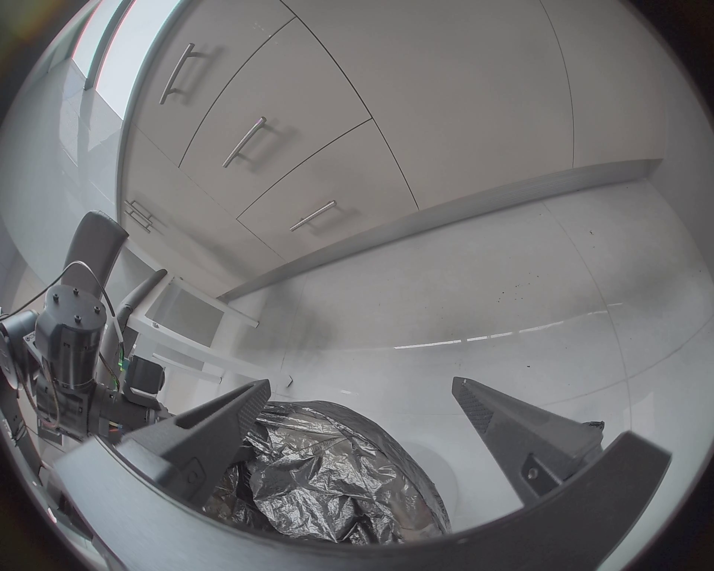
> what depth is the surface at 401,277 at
486 mm
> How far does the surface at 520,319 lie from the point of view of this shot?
281 mm
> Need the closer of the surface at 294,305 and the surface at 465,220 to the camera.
the surface at 465,220
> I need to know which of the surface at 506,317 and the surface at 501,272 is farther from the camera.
the surface at 501,272
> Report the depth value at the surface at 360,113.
263 mm
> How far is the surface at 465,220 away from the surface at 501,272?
193 mm
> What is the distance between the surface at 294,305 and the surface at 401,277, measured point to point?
404 mm
